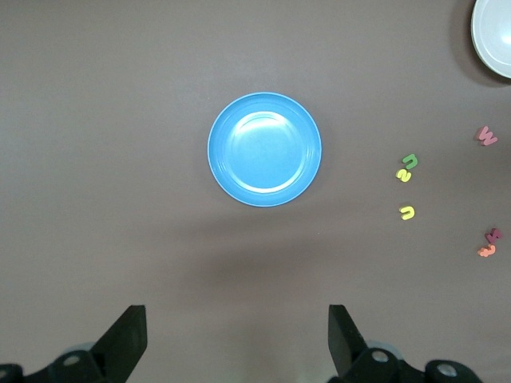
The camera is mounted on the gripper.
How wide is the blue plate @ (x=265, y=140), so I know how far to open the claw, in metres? About 0.197m.
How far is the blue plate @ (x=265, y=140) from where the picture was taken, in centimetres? I'd say 55.2cm.
